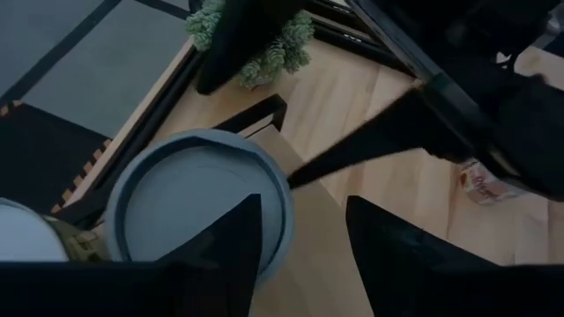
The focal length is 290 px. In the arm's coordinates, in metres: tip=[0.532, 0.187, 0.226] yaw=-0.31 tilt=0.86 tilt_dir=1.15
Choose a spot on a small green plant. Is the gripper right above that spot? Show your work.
Small green plant: at (275, 58)
Going straight down, the gripper lands at: (284, 253)
Gap right in the image: about -0.006 m
Gap up in the image: about 0.209 m
Image right, in the arm's axes = (cos(yaw), sin(yaw)) = (cos(-0.31), sin(-0.31)) = (0.952, -0.305)
Image up, in the arm's axes = (-sin(yaw), cos(yaw)) = (0.305, 0.952)
Move = gap right * image right + gap up * image up = -0.006 * (0.952, -0.305) + 0.209 * (0.305, 0.952) = (0.058, 0.201) m
Target = tip + move = (0.532, 0.187) + (0.058, 0.201) = (0.590, 0.388) m
Distance to move = sqrt(0.058^2 + 0.201^2) = 0.209 m
Lined up (within 0.02 m)? 0.209 >= 0.02, so no
